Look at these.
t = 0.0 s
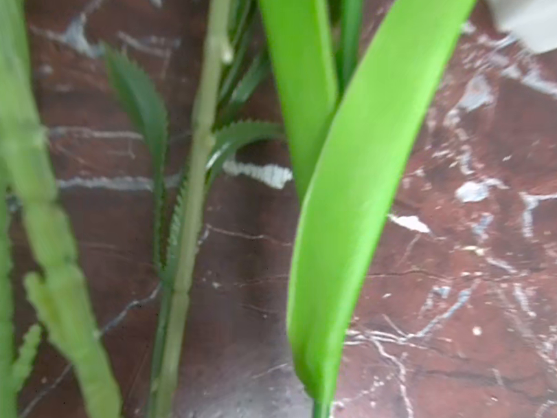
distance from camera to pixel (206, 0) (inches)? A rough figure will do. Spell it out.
Five inches
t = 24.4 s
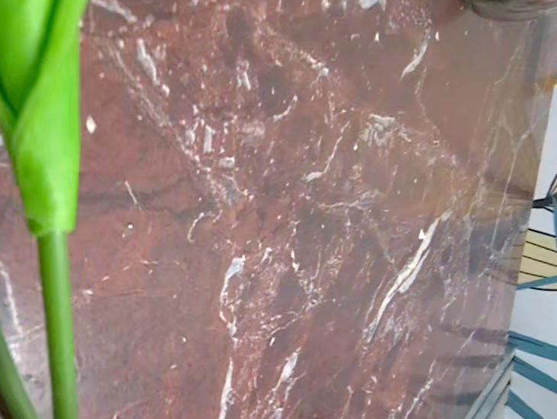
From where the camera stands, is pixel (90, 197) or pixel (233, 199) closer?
Pixel (90, 197)
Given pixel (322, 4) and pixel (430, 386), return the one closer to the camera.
Pixel (322, 4)
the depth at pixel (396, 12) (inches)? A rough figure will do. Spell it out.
Ten inches
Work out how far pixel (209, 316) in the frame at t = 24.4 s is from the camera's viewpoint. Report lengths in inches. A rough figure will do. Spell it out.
Six inches
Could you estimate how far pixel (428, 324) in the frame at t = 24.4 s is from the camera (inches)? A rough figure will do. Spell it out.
Fifteen inches
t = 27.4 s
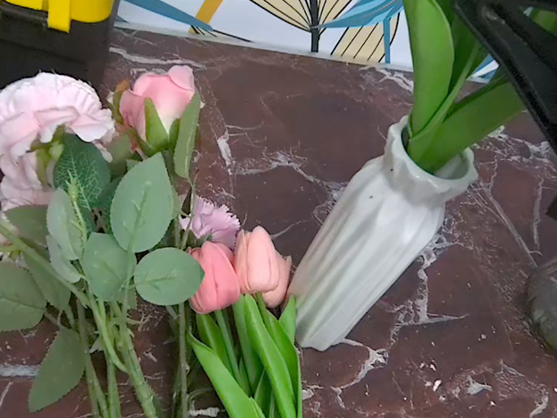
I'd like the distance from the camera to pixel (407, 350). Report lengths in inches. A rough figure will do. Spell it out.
Seventeen inches
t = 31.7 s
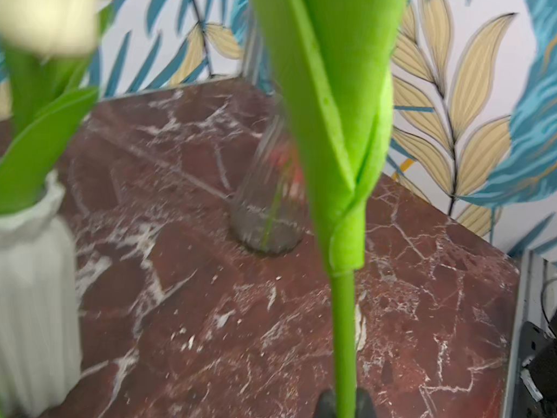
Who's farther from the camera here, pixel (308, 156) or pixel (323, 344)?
Pixel (323, 344)
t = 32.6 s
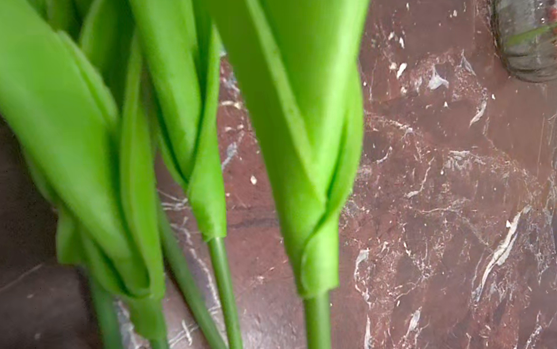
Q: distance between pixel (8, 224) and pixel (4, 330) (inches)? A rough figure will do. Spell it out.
One inch
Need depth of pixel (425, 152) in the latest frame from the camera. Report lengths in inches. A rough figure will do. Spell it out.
Nine inches
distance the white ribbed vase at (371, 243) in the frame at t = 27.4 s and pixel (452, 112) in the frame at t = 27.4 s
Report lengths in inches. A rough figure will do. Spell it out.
Three inches
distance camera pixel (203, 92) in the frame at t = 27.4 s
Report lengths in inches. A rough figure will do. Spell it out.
Twenty-one inches
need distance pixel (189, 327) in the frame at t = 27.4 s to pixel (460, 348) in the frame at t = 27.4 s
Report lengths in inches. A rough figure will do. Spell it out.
Ten inches
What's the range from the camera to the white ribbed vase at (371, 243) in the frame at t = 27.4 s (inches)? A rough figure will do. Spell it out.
Twelve inches
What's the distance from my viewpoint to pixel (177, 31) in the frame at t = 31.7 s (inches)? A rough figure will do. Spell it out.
Twenty-nine inches
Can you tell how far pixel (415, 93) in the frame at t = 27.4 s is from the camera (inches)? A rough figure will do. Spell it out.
Ten inches
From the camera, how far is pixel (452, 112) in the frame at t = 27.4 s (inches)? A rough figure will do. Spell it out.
Ten inches
